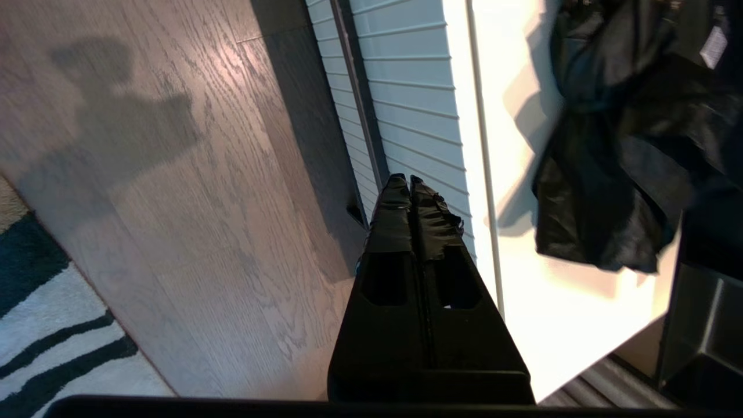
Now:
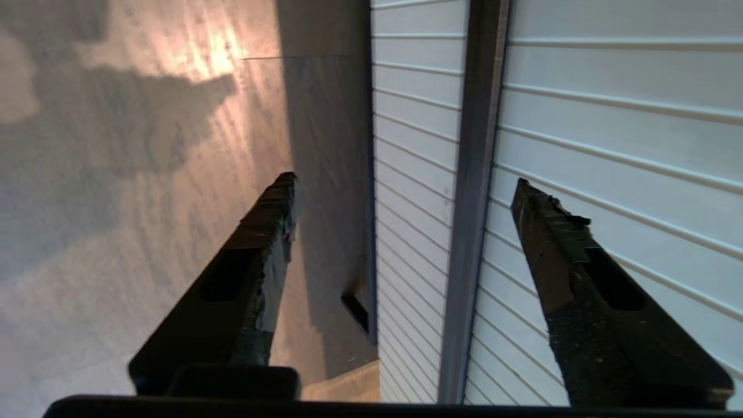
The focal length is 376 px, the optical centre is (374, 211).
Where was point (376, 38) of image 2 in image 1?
[309, 6]
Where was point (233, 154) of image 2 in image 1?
[245, 109]
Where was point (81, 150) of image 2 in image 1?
[153, 120]
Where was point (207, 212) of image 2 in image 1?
[236, 152]
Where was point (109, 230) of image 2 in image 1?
[178, 171]
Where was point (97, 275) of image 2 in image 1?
[176, 202]
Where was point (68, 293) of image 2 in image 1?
[162, 215]
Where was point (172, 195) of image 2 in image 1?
[211, 143]
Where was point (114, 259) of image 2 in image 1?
[185, 191]
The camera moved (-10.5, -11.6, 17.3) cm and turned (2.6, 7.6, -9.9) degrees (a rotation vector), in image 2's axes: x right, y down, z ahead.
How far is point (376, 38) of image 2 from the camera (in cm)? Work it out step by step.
Match in image 1: (309, 6)
Lens distortion: small
Without the rotation = (309, 6) rotated by (-2.6, -7.6, 9.9) degrees = (294, 10)
Parallax in x = 294 - 376 = -82 px
Pixels from centre = 294 - 374 = -80 px
Depth = (focal length × move right - pixels from centre × move ahead) / parallax = (376 × (-10.5) - (-80) × 17.3) / (-82) = (-3948 - (-1384)) / (-82) = -2564 / (-82) = 31.3 cm
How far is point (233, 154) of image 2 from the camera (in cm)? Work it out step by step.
Match in image 1: (245, 109)
Lens distortion: small
Without the rotation = (245, 109) rotated by (-2.6, -7.6, 9.9) degrees = (208, 96)
Parallax in y = 96 - 154 = -58 px
Pixels from centre = 96 - 211 = -115 px
Depth = (focal length × move down - pixels from centre × move ahead) / parallax = (376 × (-11.6) - (-115) × 17.3) / (-58) = (-4361.6 - (-1989.5)) / (-58) = -2372.1 / (-58) = 40.9 cm
